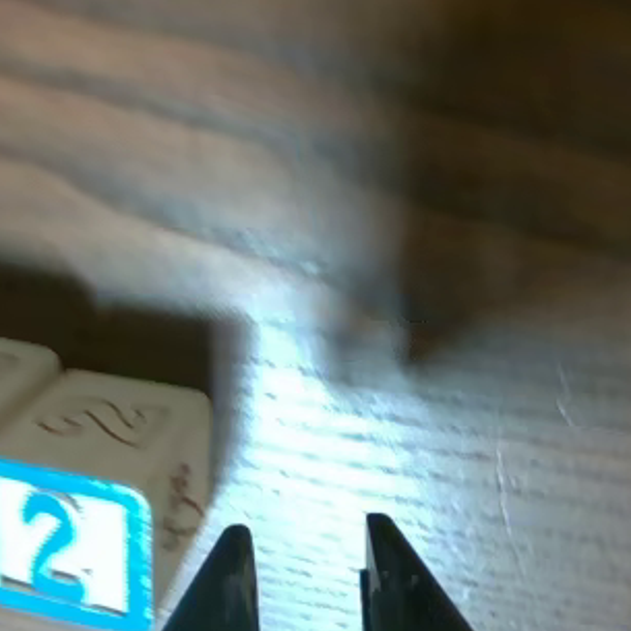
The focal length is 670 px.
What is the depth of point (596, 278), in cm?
10.0
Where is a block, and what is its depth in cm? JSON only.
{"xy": [92, 472], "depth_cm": 9.8}
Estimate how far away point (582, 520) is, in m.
0.116
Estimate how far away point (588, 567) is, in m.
0.119
